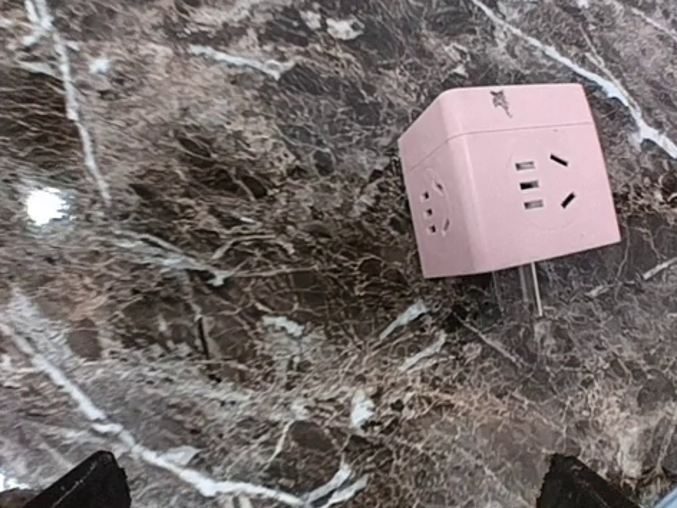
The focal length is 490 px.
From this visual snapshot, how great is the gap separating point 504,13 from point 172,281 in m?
0.202

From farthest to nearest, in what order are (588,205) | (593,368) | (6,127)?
(593,368) → (6,127) → (588,205)

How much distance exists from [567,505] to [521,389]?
129mm

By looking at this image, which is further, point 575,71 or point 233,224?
point 575,71

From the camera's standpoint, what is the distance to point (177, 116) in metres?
0.190

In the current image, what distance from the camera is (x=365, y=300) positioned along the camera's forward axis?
0.645ft

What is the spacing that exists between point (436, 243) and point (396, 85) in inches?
3.00

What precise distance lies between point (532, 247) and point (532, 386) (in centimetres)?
9.0

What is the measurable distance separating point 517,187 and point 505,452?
125 millimetres

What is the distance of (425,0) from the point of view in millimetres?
213

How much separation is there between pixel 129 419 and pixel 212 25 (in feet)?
0.558

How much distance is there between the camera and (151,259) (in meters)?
0.184

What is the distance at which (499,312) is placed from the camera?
0.675 feet

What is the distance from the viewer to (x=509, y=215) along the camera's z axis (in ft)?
0.479

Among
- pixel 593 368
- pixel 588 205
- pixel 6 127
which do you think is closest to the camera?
pixel 588 205

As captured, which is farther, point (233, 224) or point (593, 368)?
point (593, 368)

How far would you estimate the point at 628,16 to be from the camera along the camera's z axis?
236mm

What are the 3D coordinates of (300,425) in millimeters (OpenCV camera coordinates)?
(-15, 69, 189)

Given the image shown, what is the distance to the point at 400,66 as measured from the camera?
0.680ft

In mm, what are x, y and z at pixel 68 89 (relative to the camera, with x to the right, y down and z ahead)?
(-117, -70, 183)

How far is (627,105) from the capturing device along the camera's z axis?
22.8 cm

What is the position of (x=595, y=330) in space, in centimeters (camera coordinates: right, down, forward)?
(12.4, 3.8, 21.4)
